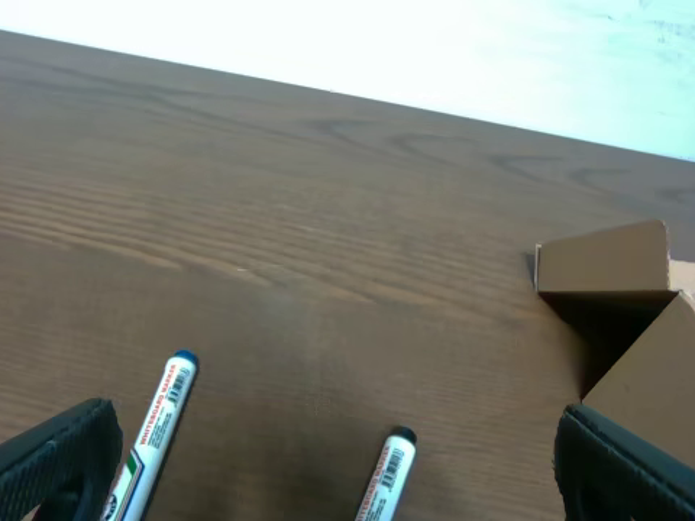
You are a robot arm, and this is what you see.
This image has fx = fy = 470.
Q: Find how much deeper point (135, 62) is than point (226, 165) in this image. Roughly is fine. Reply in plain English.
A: Something like 128 mm.
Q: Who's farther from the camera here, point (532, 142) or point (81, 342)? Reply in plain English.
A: I think point (532, 142).
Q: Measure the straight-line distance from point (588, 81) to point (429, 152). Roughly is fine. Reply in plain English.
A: Best guess: 213 mm.
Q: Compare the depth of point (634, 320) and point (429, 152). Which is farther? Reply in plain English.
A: Point (429, 152) sits farther back.
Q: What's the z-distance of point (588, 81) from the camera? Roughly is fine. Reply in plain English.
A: Depth: 544 mm.
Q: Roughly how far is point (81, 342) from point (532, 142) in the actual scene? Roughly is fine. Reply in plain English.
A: It's about 519 mm.
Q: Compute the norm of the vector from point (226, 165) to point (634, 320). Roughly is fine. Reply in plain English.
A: They're about 348 mm apart.
